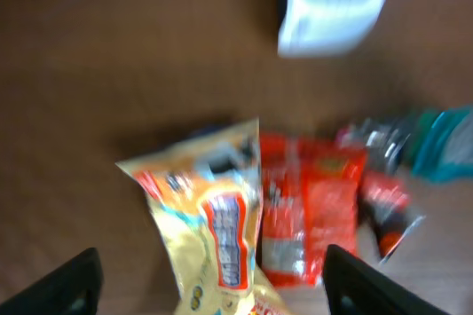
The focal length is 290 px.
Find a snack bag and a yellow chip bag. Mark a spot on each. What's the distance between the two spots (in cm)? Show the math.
Snack bag: pixel (311, 169), depth ≈ 27.4 cm
Yellow chip bag: pixel (199, 177), depth ≈ 25.1 cm
Gap in the image plane ≈ 10.6 cm
Depth gap = 27.4 - 25.1 = 2.3 cm
Straight-line distance = √(gap in the image plane² + depth gap²) = √(10.6² + 2.3²) = 10.8 cm
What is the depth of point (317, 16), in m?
0.260
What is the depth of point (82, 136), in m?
0.304
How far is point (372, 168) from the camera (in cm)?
29.4
